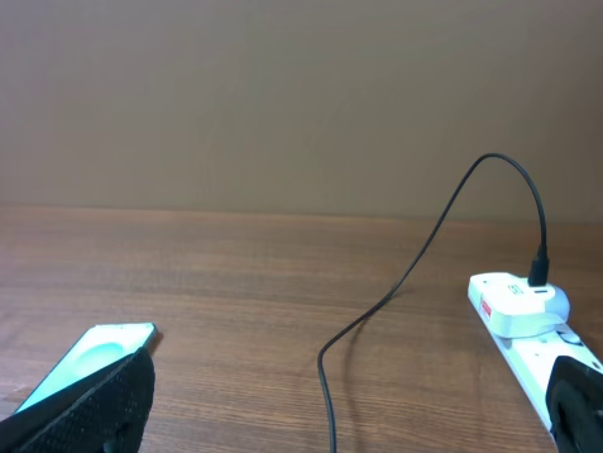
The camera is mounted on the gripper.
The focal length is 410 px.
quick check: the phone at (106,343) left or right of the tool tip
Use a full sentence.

With respect to the fingers, the phone at (106,343) is located on the left.

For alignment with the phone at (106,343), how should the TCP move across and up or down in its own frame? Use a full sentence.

To line the gripper up with the phone at (106,343) in its own frame, it should move 22.0 cm left and 17.7 cm down.

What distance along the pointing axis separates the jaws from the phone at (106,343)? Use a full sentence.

Along the tool axis, the phone at (106,343) sits beyond the tool tip by 21.3 cm.

